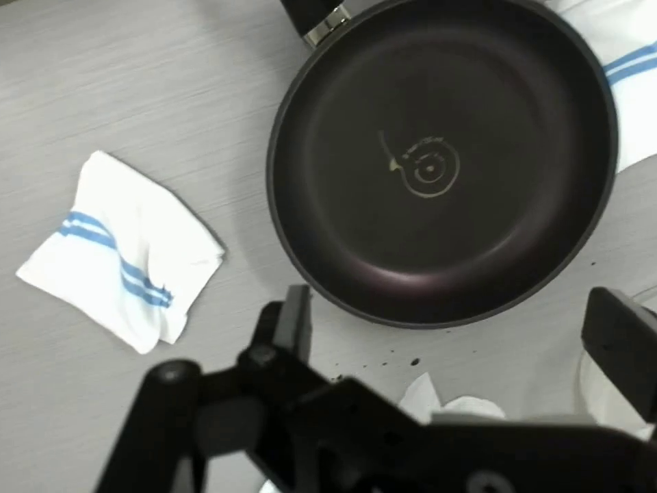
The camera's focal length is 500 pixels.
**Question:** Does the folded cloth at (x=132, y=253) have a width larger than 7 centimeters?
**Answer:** Yes.

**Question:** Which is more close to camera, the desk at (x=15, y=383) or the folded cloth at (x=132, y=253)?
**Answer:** folded cloth

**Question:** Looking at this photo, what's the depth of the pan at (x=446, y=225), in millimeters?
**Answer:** 499

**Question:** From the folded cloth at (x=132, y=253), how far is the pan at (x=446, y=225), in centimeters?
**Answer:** 30.0

